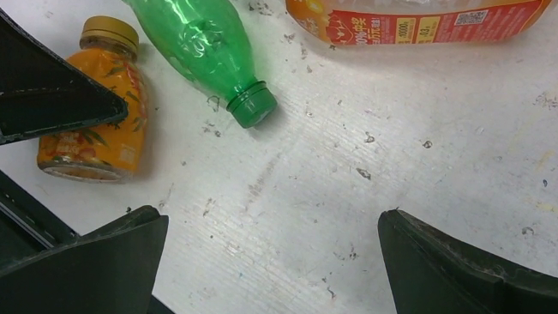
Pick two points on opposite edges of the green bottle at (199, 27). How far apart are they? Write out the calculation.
Real size ~ 5.7 cm
Edges: (163, 55), (231, 3)
Size in the image = sqrt((231 - 163)**2 + (55 - 3)**2) = 86 px
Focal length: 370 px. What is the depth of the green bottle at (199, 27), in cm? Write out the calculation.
Depth = focal length * real size / size in the image = 370 * 5.7 / 86 = 24.5 cm
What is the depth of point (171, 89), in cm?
29.2
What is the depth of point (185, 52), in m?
0.240
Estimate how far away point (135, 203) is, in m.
0.287
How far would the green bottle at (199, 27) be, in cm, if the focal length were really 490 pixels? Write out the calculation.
Depth = focal length * real size / size in the image = 490 * 5.7 / 86 = 32.5 cm
